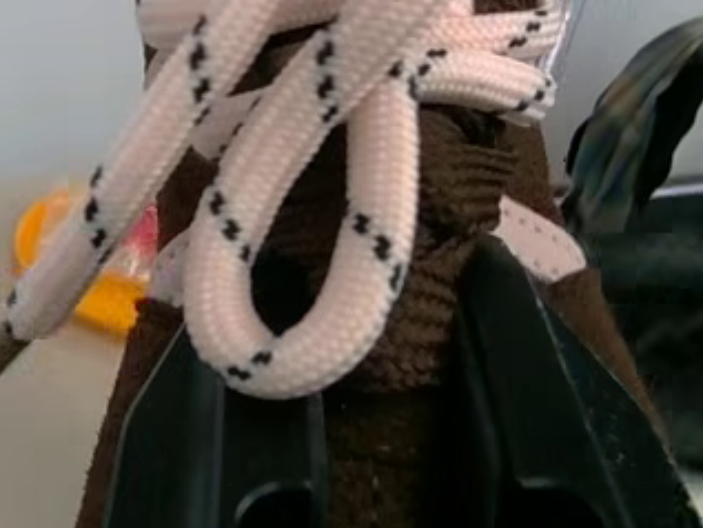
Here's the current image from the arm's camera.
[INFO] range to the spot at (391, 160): 0.07 m
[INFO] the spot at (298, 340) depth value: 0.06 m
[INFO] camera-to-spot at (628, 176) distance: 1.17 m
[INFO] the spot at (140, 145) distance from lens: 0.07 m
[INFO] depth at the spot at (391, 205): 0.07 m
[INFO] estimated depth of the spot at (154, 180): 0.07 m
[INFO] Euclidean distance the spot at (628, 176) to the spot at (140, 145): 1.17 m
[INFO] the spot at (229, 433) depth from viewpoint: 0.06 m
